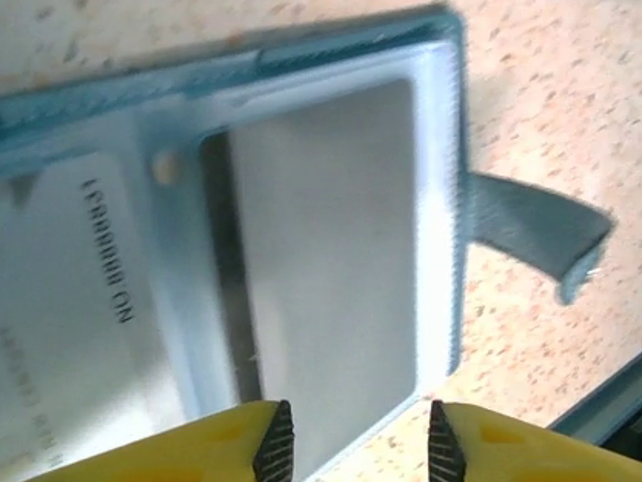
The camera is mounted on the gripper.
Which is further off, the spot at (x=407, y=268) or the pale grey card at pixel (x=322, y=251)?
spot at (x=407, y=268)
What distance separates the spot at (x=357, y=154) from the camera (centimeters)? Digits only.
12.1
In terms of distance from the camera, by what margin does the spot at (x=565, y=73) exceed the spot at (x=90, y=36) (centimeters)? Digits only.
8.7
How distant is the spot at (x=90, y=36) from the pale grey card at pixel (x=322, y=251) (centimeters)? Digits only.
5.8
